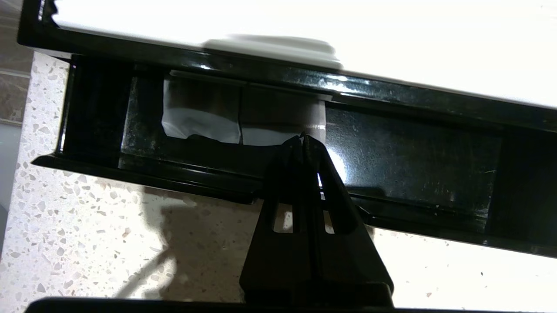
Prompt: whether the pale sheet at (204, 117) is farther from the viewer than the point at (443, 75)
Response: yes

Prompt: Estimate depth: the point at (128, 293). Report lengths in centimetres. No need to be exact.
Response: The camera is 17 cm from the point at (128, 293).

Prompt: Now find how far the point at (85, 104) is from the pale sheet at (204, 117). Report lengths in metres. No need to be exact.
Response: Close to 0.05 m.

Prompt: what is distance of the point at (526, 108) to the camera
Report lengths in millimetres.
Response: 87 mm from the camera.

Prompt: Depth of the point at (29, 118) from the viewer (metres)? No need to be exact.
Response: I'd estimate 0.17 m.

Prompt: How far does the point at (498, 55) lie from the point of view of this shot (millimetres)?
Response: Around 93 mm.

